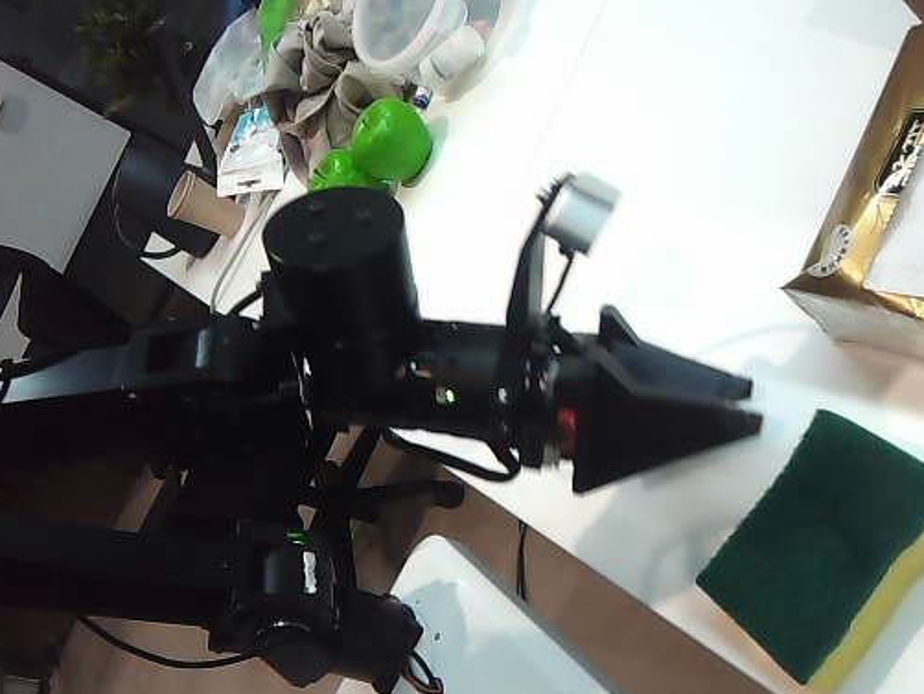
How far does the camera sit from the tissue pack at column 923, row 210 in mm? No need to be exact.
339 mm.
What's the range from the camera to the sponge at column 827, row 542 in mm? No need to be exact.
363 mm.
